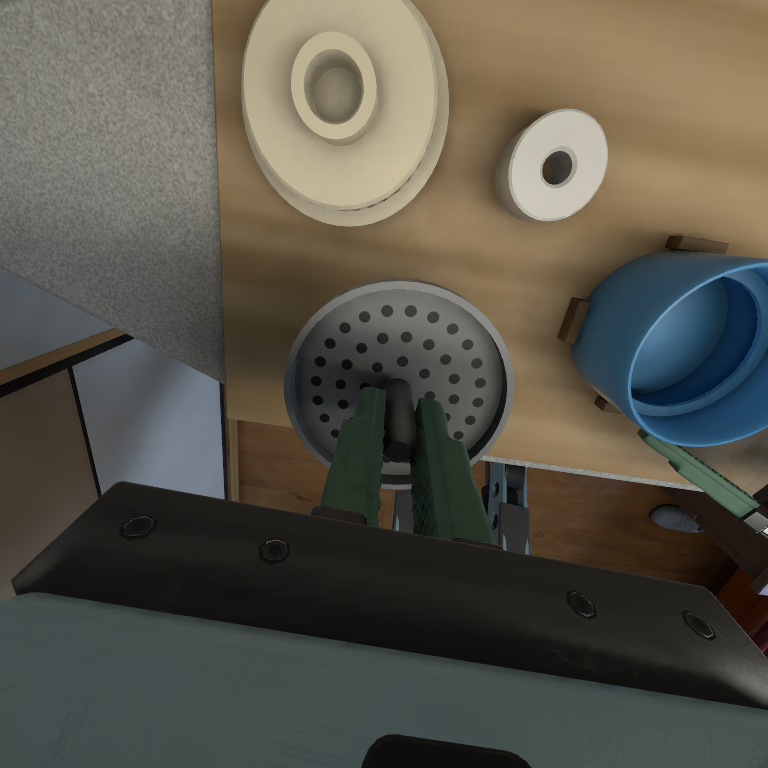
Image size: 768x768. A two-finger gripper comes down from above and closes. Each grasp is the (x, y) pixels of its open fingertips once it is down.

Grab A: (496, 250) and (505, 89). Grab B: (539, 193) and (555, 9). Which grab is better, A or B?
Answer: A

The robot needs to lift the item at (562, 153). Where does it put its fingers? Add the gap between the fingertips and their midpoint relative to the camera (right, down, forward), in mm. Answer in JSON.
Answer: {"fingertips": [[533, 100], [548, 236]], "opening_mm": 78, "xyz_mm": [101, -135, 226]}

